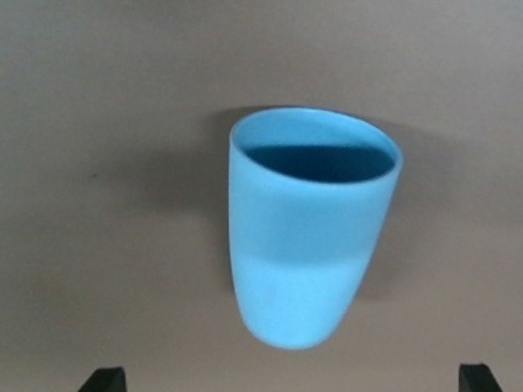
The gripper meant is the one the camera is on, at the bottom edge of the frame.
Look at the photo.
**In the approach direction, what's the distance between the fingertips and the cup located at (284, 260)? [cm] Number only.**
8.7

